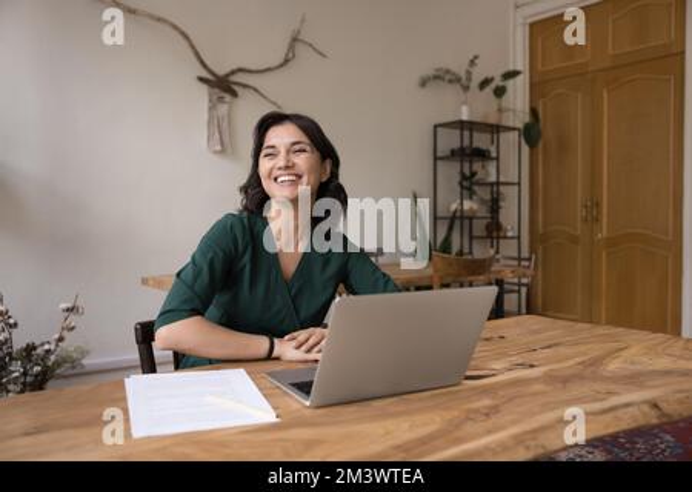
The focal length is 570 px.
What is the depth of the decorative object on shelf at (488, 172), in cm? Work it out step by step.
Opposite edges: (490, 160), (490, 182)
Actual size ≈ 17.8 cm
Apparent size = 182 - 160 = 22 px
Depth = focal length * actual size / apparent size = 570 * 17.8 / 22 = 461.2 cm
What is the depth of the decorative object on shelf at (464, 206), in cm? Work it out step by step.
Opposite edges: (450, 204), (479, 210)
Actual size ≈ 21.8 cm
Apparent size = sqrt((479 - 450)^2 + (210 - 204)^2) = 30 px
Depth = focal length * actual size / apparent size = 570 * 21.8 / 30 = 414.2 cm
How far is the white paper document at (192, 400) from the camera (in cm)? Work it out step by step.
Opposite edges: (128, 416), (268, 400)
Actual size ≈ 20.8 cm
Apparent size = sqrt((268 - 128)^2 + (416 - 400)^2) = 141 px
Depth = focal length * actual size / apparent size = 570 * 20.8 / 141 = 84.1 cm
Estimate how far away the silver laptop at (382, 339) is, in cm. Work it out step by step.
Opposite edges: (268, 373), (477, 343)
Actual size ≈ 31.7 cm
Apparent size = sqrt((477 - 268)^2 + (373 - 343)^2) = 211 px
Depth = focal length * actual size / apparent size = 570 * 31.7 / 211 = 85.6 cm
